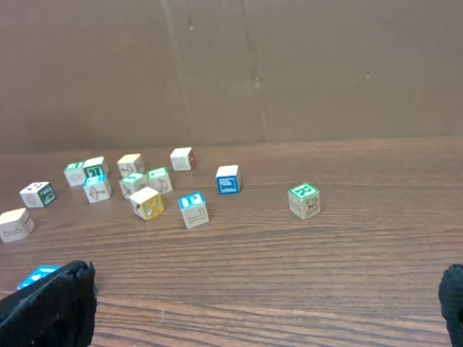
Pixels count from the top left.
distance, fingertips to the blue-faced cube seen at (x=191, y=202) (millimeters): 357
the green-faced cube seen at (x=304, y=194) ahead of fingertips along the approach axis (millimeters): 291
the green-faced cube seen at (x=304, y=194) L/R of the jaws: right
